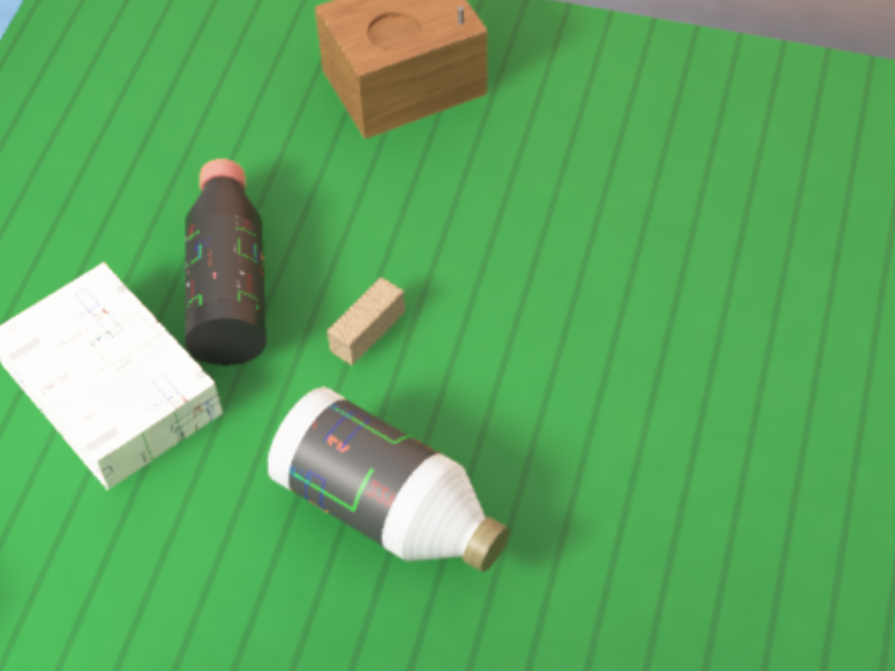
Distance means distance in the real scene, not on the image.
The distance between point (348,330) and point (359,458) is 12.9 cm.
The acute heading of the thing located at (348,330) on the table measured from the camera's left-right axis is 52°.
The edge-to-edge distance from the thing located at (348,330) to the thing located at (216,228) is 4.0 cm.
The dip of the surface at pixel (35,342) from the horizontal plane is 0°.
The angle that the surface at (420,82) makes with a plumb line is 0°.
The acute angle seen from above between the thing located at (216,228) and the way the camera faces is 3°.
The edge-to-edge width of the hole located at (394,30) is 3.8 cm.
